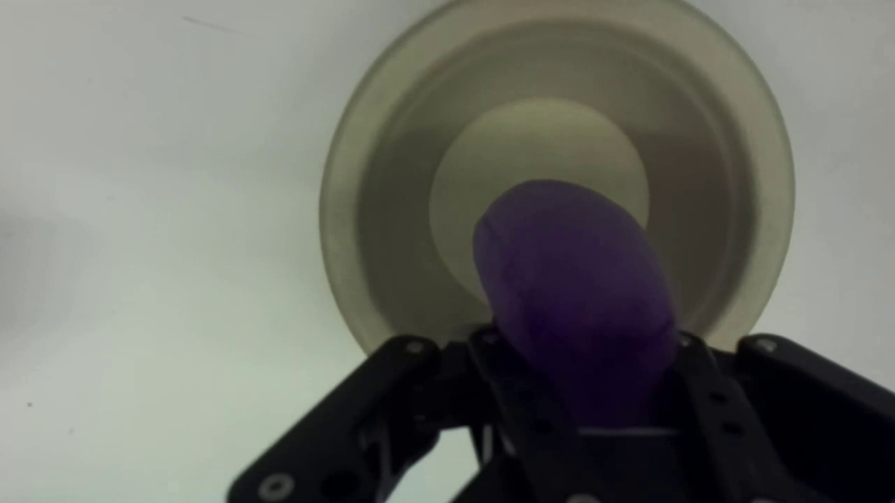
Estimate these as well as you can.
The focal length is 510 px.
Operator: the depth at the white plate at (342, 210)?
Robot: 17.5 centimetres
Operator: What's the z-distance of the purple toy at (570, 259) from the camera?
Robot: 13.0 centimetres
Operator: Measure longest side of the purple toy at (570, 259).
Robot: 6.6 centimetres
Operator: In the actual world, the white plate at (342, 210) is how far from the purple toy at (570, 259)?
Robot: 8.2 centimetres
